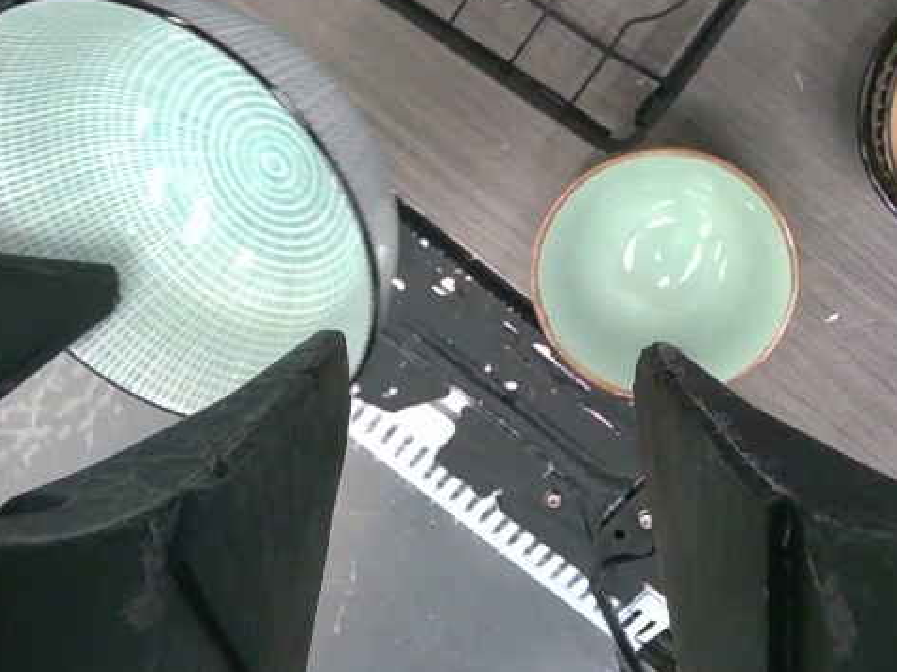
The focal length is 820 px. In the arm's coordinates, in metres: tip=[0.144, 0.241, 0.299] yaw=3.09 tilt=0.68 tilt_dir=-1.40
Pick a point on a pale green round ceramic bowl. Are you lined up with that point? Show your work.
Pale green round ceramic bowl: pixel (663, 253)
Spot straight below the gripper: (582, 186)
Gap right in the image ~ 0.039 m
Gap up in the image ~ -0.037 m
Image right, in the arm's axes = (cos(yaw), sin(yaw)) = (cos(3.09), sin(3.09)) = (-0.999, 0.052)
Image up, in the arm's axes = (-sin(yaw), cos(yaw)) = (-0.052, -0.999)
Move = gap right * image right + gap up * image up = 0.039 * (-0.999, 0.052) + (-0.037) * (-0.052, -0.999) = (-0.037, 0.039) m
Target = tip + move = (0.144, 0.241) + (-0.037, 0.039) = (0.107, 0.280) m
Distance to move = sqrt((-0.037)**2 + 0.039**2) = 0.054 m
Lined up (within 0.02 m)? 0.054 >= 0.02, so no
